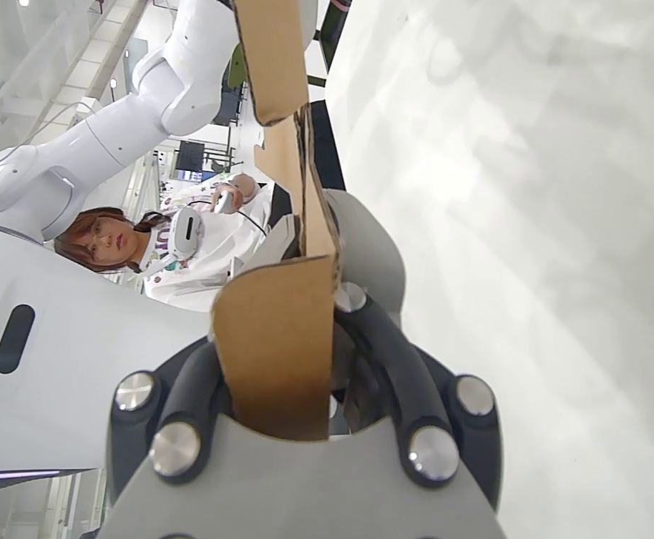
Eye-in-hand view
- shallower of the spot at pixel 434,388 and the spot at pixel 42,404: spot at pixel 434,388
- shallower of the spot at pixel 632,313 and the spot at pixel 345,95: spot at pixel 632,313
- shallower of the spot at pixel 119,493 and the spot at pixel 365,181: spot at pixel 119,493
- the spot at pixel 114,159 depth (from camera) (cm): 48
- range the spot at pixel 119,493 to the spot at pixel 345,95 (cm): 60
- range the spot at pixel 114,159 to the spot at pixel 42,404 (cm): 33
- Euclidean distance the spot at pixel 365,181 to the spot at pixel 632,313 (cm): 36
